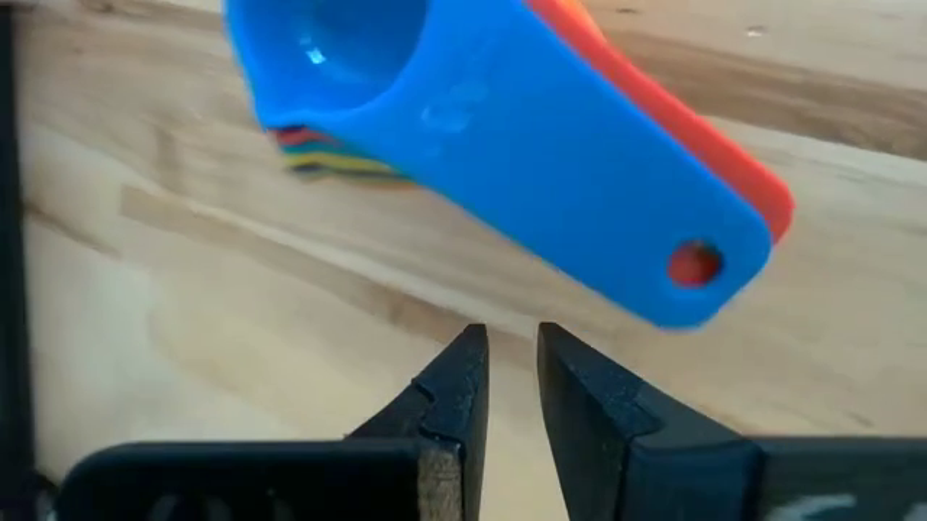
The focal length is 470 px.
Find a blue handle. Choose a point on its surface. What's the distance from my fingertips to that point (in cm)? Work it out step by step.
Where the fingertips would meet: pixel (517, 341), depth ≈ 10.9 cm
Blue handle: pixel (468, 100), depth ≈ 8.7 cm
Ahead = object depth − fingertip depth = 8.7 − 10.9 = -2.2 cm
Right of the fingertips ≈ -1.1 cm
Down from the fingertips ≈ -4.9 cm
Total distance = √(ahead² + right² + down²) = √((-2.2)² + (-1.1)² + (-4.9)²) = 5.5 cm
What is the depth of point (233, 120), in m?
0.203
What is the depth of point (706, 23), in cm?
13.3
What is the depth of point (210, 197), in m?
0.217
